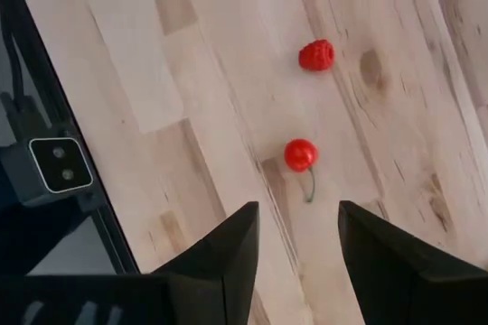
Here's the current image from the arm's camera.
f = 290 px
From the gripper's perspective, how far above or below its aim is the red raspberry at (316, 54) (centimetres)? up 5.5cm
right of the claw: the red raspberry at (316, 54)? yes
If I wanted my jaws lined up with the stem at (312, 185), how far would I slide sideways (centimetres)? right 2.0cm
